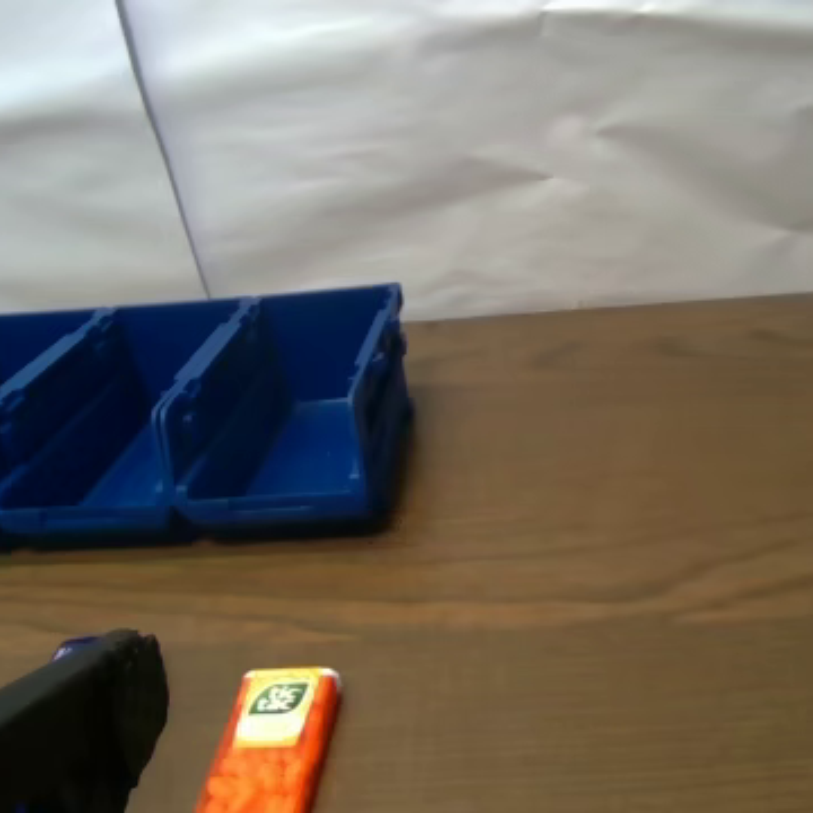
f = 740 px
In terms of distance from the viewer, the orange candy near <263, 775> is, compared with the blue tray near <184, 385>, closer.
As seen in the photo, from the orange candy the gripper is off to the right.
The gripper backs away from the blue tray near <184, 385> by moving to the right.
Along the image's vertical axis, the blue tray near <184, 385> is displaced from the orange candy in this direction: up.
